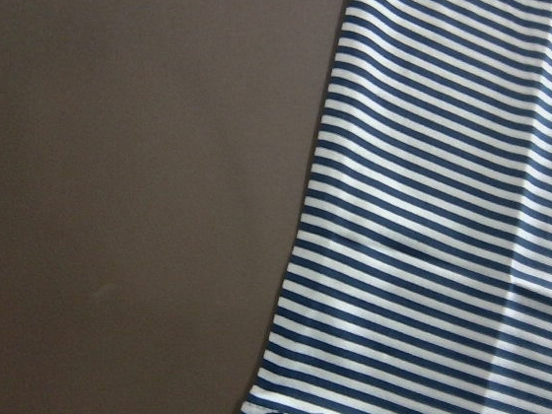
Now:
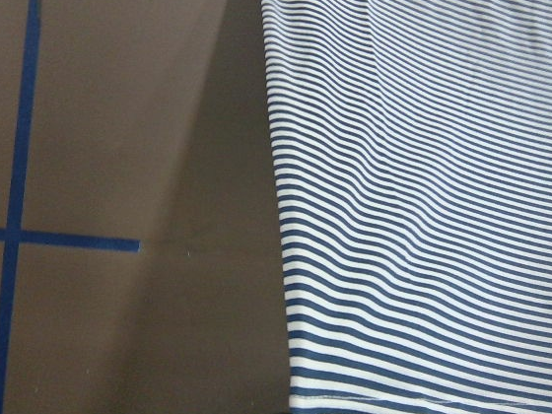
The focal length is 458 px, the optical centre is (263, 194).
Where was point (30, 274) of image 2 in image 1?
out of view
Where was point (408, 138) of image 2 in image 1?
out of view
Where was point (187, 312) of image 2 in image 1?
out of view
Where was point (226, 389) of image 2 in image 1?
out of view
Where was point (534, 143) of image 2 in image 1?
out of view
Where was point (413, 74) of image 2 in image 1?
out of view
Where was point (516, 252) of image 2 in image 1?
out of view
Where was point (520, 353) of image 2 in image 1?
out of view
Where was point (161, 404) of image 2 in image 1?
out of view
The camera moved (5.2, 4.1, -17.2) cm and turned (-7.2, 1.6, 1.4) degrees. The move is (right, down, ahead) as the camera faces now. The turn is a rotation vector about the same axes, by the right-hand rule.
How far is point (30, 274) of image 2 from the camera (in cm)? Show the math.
Same point in image 1: out of view, so can't triangulate
Estimated depth ≈ 32.0 cm
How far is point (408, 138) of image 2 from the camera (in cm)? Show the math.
Same point in image 1: out of view, so can't triangulate
Estimated depth ≈ 30.8 cm
